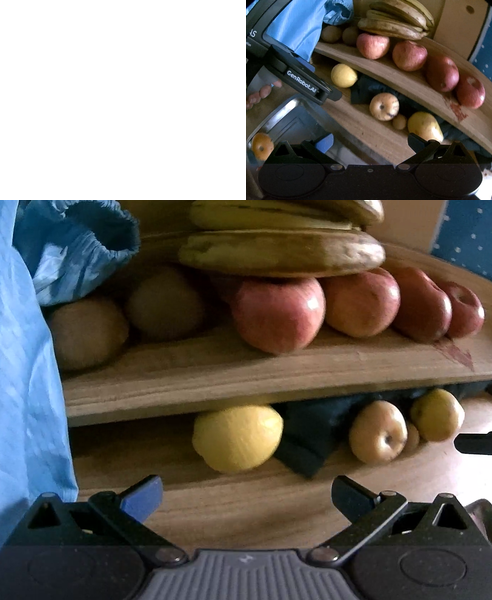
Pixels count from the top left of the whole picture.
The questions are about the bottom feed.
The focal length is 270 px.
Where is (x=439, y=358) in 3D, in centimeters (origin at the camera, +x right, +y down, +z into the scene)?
(18.1, -4.1, 19.9)

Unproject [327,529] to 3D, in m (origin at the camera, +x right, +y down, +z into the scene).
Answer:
(0.060, 0.094, 0.171)

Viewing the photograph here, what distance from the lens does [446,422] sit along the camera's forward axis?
0.19 metres

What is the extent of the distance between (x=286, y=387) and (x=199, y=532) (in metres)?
0.11

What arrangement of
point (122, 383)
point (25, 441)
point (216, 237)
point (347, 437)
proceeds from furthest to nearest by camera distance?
point (347, 437), point (122, 383), point (216, 237), point (25, 441)

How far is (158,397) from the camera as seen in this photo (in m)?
0.15

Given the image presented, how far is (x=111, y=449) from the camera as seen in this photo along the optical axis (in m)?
0.20

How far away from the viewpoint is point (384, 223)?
184mm

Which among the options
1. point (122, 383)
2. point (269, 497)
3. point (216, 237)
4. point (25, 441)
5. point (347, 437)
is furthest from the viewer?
point (347, 437)

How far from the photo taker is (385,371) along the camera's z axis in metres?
0.18

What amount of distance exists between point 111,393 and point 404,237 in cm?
29.4

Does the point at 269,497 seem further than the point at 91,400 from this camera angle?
Yes

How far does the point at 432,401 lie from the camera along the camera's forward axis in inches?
7.66

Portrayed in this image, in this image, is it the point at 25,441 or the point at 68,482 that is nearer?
the point at 25,441

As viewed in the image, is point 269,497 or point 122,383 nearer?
point 122,383

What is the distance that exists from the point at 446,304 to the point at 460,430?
149 millimetres

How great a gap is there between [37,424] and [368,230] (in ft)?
0.98

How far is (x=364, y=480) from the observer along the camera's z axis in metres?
0.20

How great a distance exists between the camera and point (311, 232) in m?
0.12

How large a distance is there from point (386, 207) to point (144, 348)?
246mm

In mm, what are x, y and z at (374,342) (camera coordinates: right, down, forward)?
(107, -49, 199)

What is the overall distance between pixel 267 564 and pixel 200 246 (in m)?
0.16

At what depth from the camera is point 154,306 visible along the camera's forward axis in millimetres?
159
